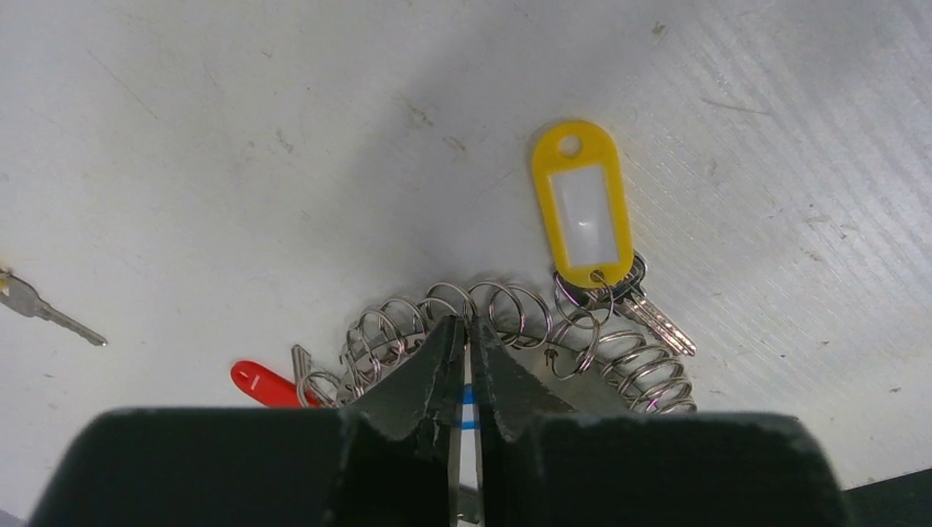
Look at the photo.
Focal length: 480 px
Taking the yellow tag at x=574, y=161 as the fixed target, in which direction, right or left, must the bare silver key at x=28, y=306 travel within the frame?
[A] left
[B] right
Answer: [B] right
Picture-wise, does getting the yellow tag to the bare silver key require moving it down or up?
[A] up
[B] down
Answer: [B] down
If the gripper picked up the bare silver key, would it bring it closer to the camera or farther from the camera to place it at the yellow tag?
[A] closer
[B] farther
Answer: [A] closer
